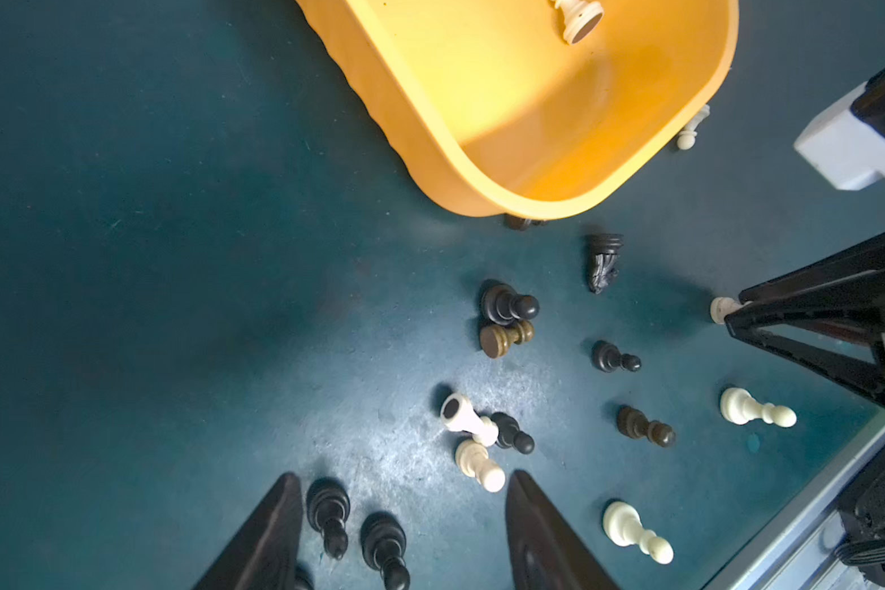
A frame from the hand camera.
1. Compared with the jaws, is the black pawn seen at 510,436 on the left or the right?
Right.
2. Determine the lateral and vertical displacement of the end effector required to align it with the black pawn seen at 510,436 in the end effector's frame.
2.1 inches right; 2.4 inches down.
